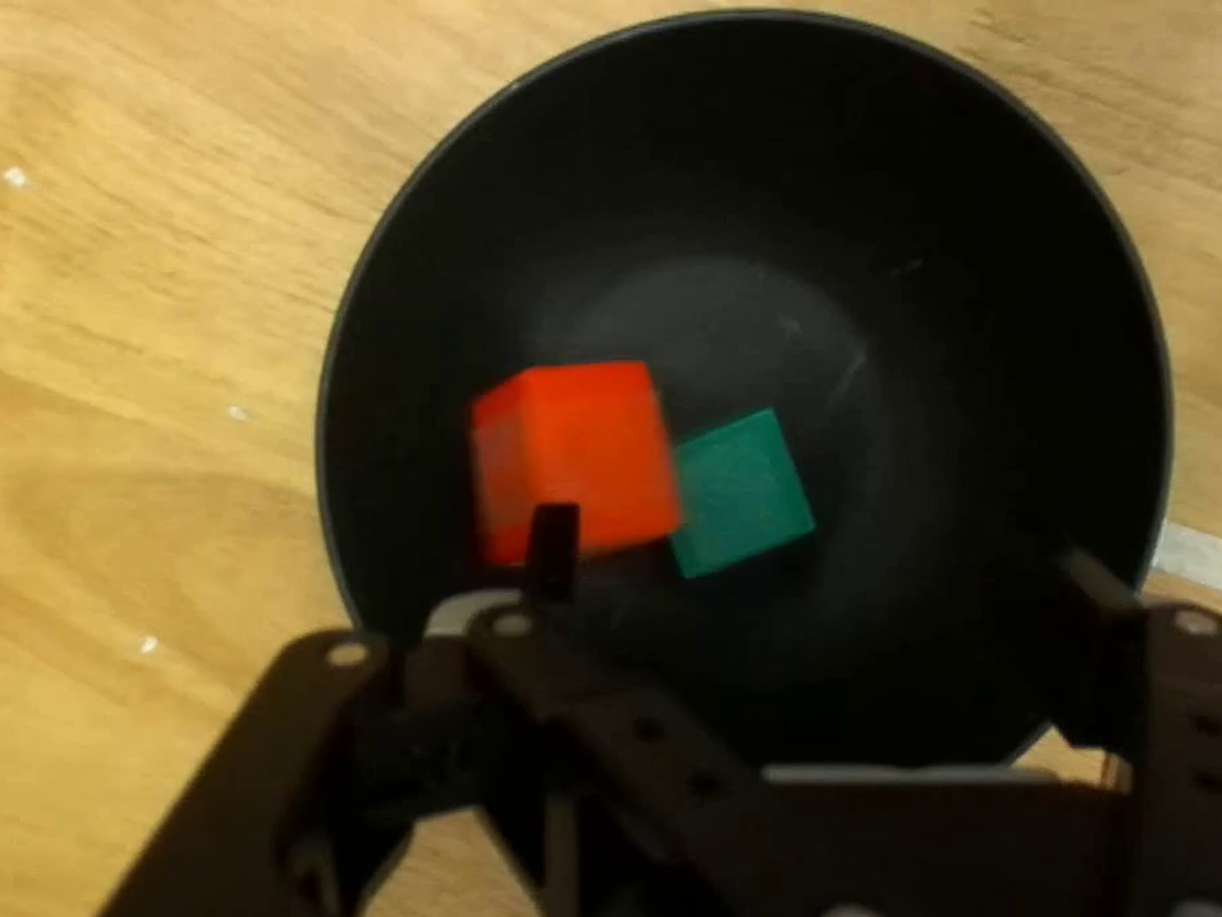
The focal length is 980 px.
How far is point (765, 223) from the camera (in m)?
0.24
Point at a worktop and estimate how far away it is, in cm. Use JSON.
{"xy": [12, 467], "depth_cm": 27.0}
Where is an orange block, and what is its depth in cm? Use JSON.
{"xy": [599, 451], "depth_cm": 20.6}
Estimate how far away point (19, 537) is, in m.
0.27
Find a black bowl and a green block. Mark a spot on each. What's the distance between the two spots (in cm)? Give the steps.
Black bowl: pixel (990, 239), depth: about 22.2 cm
Green block: pixel (743, 493), depth: about 24.1 cm
Offset across the image: about 7.9 cm
Depth offset = 24.1 - 22.2 = 1.9 cm
Distance = sqrt(offset across the image^2 + depth offset^2) = sqrt(7.9^2 + 1.9^2) = 8.1 cm
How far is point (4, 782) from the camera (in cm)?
28.1
